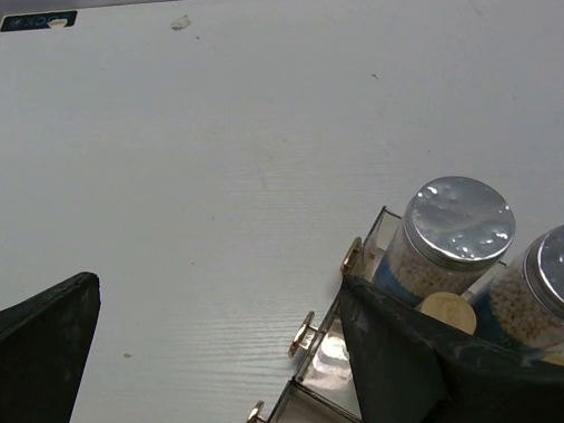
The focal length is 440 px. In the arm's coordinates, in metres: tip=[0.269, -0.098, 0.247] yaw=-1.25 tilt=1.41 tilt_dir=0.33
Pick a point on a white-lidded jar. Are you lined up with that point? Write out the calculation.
White-lidded jar: at (457, 229)
Where the gripper would land if lowered straight down: (243, 400)
Offset right in the picture ≈ 0.125 m
Offset up in the picture ≈ 0.064 m
Picture right, in the arm's axes = (cos(yaw), sin(yaw)) = (cos(-1.25), sin(-1.25)) = (0.315, -0.949)
Picture up, in the arm's axes = (-sin(yaw), cos(yaw)) = (0.949, 0.315)
Move = offset right * picture right + offset up * picture up = 0.125 * (0.315, -0.949) + 0.064 * (0.949, 0.315) = (0.100, -0.098) m
Goal = tip + move = (0.269, -0.098) + (0.100, -0.098) = (0.369, -0.196) m
Distance to move = sqrt(0.100^2 + (-0.098)^2) = 0.140 m
Lined up (within 0.02 m)? 0.140 >= 0.02, so no
